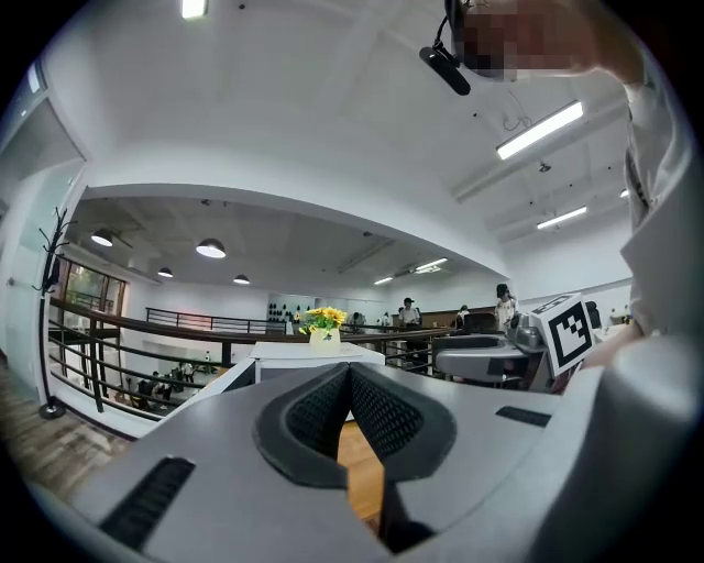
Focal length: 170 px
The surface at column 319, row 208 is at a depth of 1.49 m.
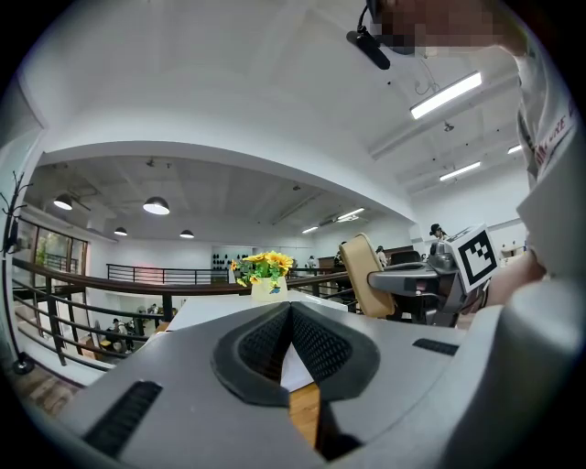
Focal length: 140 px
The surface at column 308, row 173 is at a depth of 1.53 m.
